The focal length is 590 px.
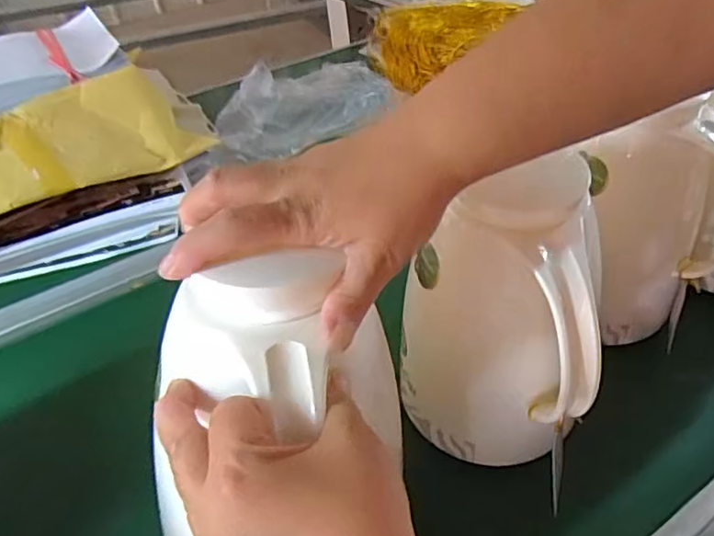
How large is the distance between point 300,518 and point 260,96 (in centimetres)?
71.6

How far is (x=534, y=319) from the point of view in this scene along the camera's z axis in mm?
387

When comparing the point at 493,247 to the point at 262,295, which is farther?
the point at 493,247

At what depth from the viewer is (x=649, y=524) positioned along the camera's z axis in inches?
17.63

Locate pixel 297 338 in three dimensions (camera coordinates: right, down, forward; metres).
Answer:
(-0.028, 0.034, 0.291)

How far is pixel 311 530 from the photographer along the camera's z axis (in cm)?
22.2

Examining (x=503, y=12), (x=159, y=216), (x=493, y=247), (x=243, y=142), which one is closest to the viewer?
(x=493, y=247)

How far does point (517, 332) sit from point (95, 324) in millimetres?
491

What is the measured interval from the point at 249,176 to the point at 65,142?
0.441 metres

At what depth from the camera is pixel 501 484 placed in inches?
18.88

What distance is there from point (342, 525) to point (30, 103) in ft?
1.926

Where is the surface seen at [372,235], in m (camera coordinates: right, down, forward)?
(0.008, -0.015, 0.286)

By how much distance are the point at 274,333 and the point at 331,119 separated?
61.7 cm

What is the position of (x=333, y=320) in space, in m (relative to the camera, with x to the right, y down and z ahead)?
(-0.011, 0.025, 0.284)

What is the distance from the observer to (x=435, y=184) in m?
0.283

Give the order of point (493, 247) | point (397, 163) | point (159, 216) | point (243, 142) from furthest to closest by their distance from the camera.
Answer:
point (243, 142)
point (159, 216)
point (493, 247)
point (397, 163)

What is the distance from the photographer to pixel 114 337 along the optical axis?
0.704m

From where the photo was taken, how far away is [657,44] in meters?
0.254

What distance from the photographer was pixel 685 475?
0.479 meters

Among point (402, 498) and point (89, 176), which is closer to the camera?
point (402, 498)

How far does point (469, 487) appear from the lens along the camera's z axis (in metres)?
0.481

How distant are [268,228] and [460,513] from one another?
1.014ft

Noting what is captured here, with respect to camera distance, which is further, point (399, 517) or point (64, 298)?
point (64, 298)
